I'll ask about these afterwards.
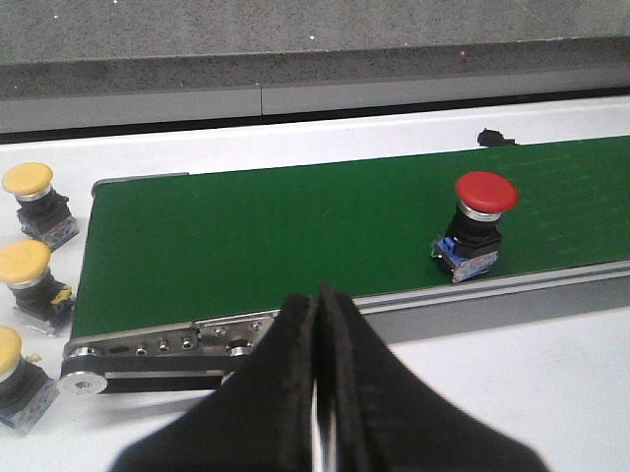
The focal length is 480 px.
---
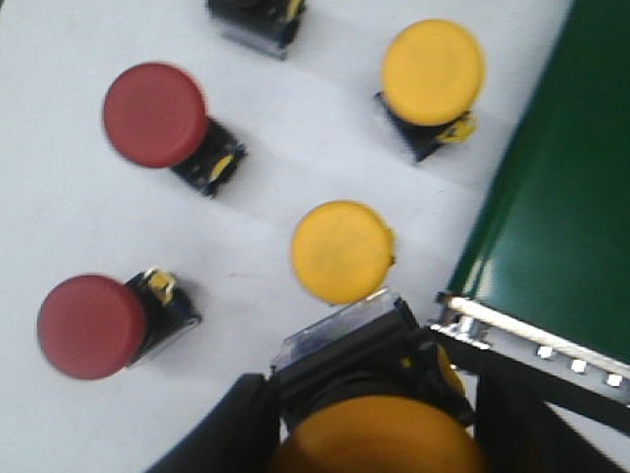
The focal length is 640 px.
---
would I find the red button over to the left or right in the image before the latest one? right
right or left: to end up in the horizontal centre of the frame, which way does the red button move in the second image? right
